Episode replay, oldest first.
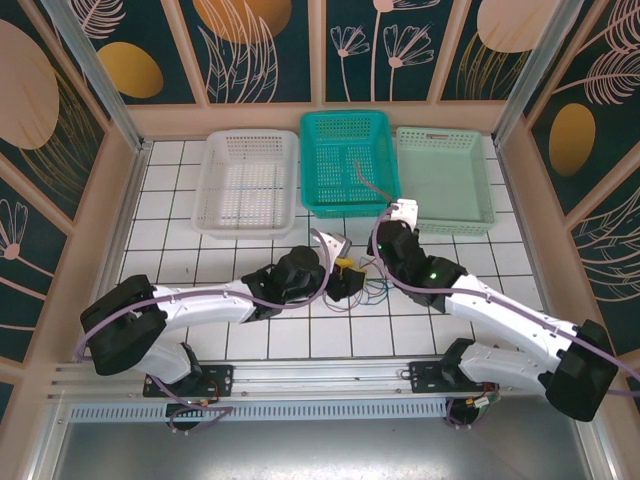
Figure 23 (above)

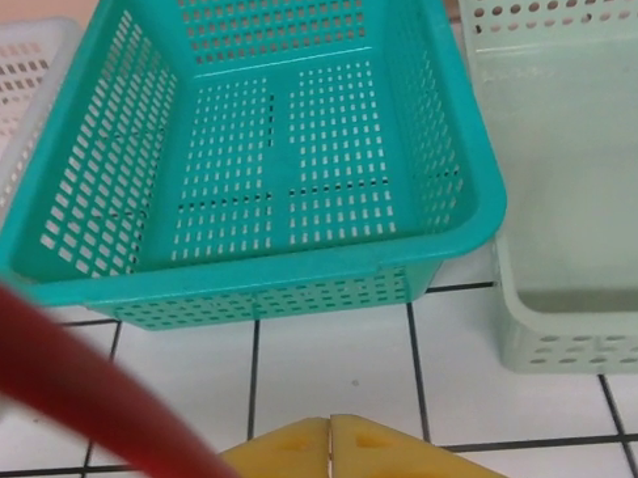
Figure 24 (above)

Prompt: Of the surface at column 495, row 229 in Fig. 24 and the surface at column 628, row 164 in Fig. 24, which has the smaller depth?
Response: It's the surface at column 495, row 229 in Fig. 24.

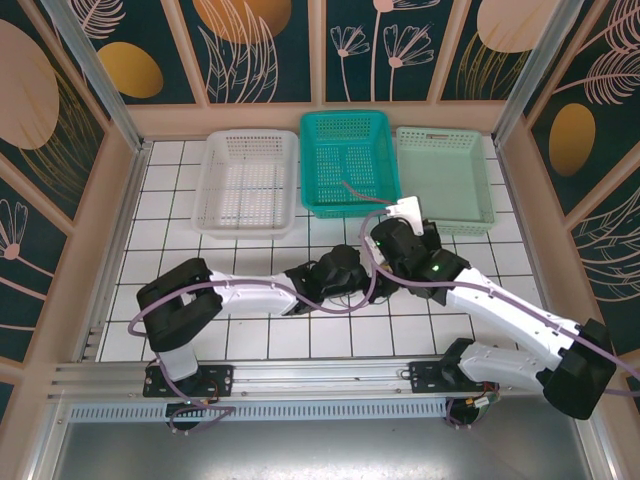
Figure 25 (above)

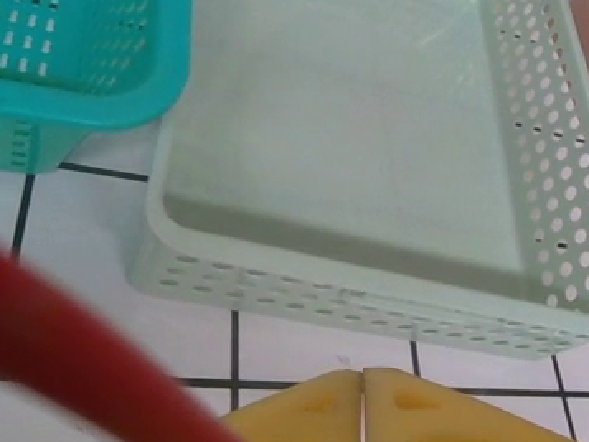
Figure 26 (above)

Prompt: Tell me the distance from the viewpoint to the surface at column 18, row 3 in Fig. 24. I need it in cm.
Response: The camera is 52.6 cm from the surface at column 18, row 3 in Fig. 24.

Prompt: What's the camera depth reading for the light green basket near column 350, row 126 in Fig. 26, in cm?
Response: Approximately 40.5 cm.

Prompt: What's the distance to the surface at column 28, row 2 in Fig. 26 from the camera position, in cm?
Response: About 35.1 cm.

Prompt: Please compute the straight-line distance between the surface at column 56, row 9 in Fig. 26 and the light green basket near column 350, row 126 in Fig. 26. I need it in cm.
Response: Around 18.1 cm, point to point.

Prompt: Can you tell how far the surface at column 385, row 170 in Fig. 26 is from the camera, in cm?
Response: About 40.0 cm.

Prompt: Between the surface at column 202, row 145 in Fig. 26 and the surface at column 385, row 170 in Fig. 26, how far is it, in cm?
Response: I get 11.5 cm.

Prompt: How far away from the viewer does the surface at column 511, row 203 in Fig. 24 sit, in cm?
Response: I'd estimate 36.2 cm.

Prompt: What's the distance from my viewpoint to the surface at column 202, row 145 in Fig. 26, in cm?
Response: 35.5 cm from the camera.

